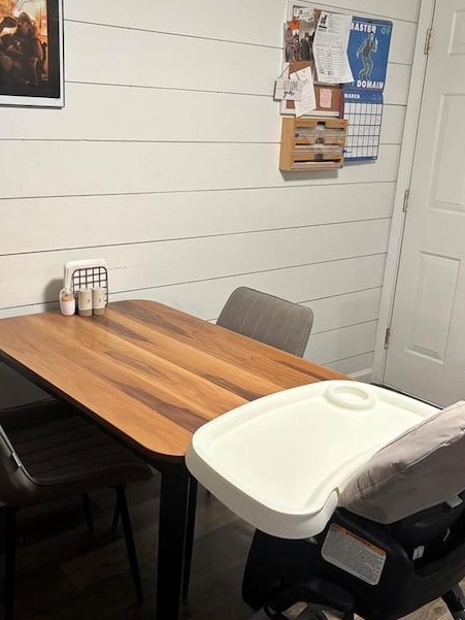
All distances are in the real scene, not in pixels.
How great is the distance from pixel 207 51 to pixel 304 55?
1.67 feet

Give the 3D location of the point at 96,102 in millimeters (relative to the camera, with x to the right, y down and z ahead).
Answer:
(-462, -702, 2294)

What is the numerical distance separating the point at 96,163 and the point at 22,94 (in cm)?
35

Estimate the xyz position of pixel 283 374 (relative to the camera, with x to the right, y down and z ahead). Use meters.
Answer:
(0.14, 0.18, 1.84)

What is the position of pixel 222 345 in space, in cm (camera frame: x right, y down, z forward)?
(-3, 11, 207)

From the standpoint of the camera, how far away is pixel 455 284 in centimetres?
339

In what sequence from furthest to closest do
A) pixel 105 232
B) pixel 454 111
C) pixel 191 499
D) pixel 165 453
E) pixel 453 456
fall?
1. pixel 454 111
2. pixel 105 232
3. pixel 191 499
4. pixel 165 453
5. pixel 453 456

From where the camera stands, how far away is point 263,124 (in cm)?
283

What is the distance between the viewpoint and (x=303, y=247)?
3.18 metres

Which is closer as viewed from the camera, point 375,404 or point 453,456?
point 453,456

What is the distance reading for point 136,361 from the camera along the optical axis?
187 cm

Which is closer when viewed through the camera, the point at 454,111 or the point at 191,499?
the point at 191,499

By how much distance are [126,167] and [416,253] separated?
5.73 feet

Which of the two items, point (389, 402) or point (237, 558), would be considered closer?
point (389, 402)

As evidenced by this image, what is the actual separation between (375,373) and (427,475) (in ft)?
9.01

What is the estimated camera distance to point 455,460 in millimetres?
1090

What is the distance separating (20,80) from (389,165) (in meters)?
1.99

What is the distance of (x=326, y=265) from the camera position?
10.9 feet

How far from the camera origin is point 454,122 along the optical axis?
3291 mm

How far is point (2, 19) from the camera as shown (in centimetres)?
201

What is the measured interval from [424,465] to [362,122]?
2420 mm

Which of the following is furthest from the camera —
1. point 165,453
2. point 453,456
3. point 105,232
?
point 105,232

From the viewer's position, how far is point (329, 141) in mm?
3040
